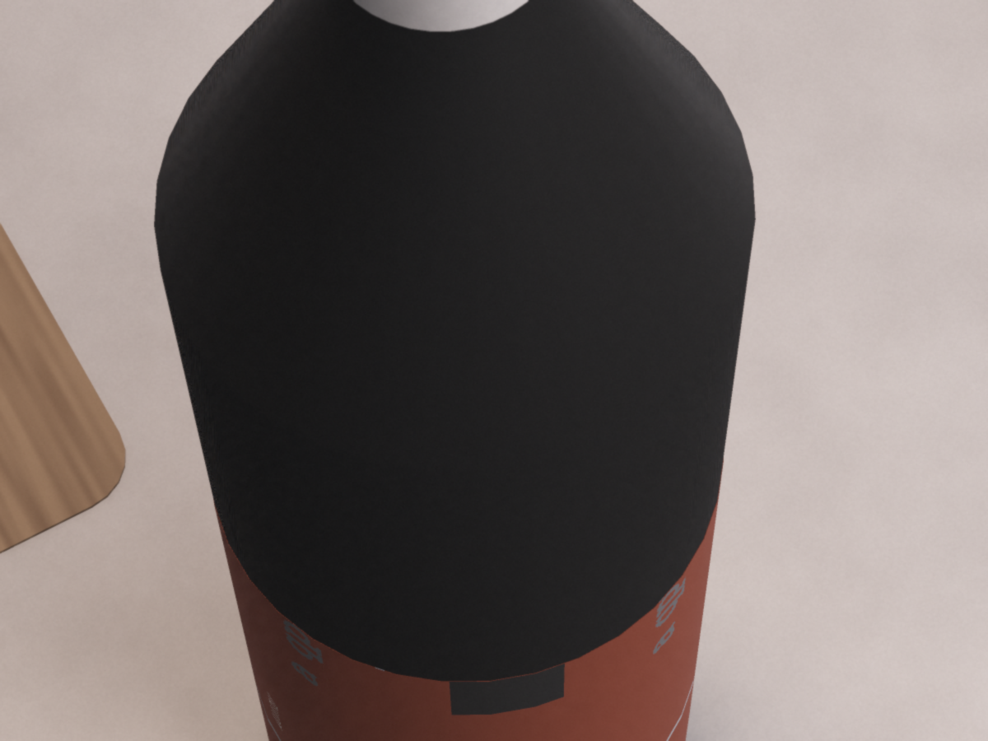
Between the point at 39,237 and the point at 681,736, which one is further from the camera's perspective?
the point at 39,237

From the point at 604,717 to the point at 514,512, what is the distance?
0.097 meters

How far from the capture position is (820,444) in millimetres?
642

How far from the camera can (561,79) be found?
35.4 centimetres

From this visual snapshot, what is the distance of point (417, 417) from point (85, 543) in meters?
0.272

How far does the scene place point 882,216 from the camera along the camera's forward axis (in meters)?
0.672

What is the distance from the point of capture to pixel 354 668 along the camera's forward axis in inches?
17.84

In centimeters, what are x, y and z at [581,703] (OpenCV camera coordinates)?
(1.5, 5.7, 46.8)

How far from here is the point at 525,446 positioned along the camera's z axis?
0.379m

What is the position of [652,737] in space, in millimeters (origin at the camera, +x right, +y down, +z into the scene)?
(30, 69, 513)

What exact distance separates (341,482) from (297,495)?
14mm

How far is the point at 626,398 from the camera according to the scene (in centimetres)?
38.2

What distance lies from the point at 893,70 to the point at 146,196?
0.625ft

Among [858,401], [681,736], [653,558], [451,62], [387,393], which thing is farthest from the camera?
[858,401]

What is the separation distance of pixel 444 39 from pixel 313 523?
0.096m

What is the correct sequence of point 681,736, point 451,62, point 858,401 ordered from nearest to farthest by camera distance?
point 451,62 → point 681,736 → point 858,401

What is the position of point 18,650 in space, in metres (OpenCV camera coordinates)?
(-0.107, 0.063, 0.620)

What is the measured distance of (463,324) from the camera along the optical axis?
0.367 m

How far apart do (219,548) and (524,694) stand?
0.189 m

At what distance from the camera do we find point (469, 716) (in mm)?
462

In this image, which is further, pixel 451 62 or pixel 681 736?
pixel 681 736

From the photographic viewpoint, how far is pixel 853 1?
70.4 centimetres

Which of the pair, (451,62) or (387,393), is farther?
(387,393)
